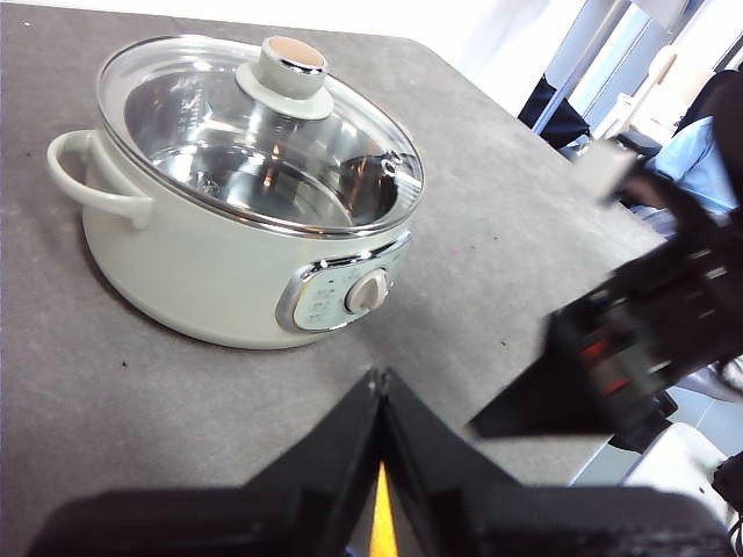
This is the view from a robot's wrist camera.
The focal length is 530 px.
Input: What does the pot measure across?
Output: approx. 229 millimeters
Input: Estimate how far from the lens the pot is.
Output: approx. 328 millimeters
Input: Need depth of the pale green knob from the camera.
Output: approx. 346 millimeters
